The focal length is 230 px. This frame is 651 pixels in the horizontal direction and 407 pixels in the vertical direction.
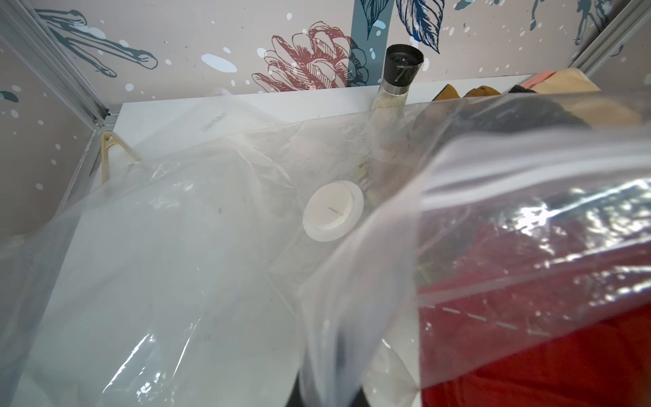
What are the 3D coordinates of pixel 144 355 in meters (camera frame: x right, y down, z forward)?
(-0.208, 0.170, 0.263)

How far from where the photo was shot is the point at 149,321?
280mm

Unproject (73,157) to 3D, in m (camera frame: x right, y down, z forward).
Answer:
(-0.487, -0.075, 0.442)

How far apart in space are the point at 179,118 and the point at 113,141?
0.376 feet

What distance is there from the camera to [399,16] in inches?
18.91

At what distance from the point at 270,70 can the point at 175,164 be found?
27.5cm

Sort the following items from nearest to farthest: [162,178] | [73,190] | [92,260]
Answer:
[92,260] → [162,178] → [73,190]

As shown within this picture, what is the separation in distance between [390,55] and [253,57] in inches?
11.21

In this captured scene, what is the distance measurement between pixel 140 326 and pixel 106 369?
45mm

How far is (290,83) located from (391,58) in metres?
0.254

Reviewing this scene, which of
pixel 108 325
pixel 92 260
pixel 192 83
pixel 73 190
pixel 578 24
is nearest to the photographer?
pixel 108 325

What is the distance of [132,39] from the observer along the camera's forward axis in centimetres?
41.8

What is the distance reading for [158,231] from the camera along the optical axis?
1.109 ft

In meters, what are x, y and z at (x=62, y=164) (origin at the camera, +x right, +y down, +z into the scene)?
(-0.483, -0.060, 0.420)

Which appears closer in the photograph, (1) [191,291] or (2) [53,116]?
(1) [191,291]

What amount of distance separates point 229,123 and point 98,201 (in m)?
0.241

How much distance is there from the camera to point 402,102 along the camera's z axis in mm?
415

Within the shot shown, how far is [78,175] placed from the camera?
43.0 centimetres

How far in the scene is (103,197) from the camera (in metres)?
0.361

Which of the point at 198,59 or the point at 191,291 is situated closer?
the point at 191,291

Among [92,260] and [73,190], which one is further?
[73,190]

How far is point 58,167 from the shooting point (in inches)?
16.19

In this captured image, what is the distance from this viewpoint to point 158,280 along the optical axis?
304mm
